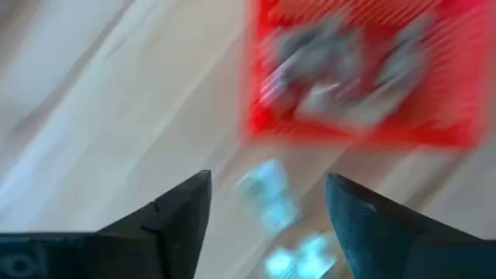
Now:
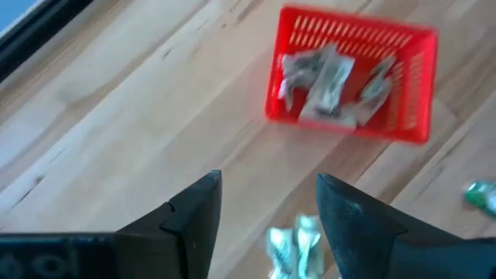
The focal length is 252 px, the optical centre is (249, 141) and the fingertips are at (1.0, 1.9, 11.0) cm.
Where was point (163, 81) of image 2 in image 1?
[116, 88]
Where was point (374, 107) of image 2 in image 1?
[400, 94]
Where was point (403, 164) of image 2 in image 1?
[432, 169]
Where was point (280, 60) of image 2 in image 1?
[260, 48]
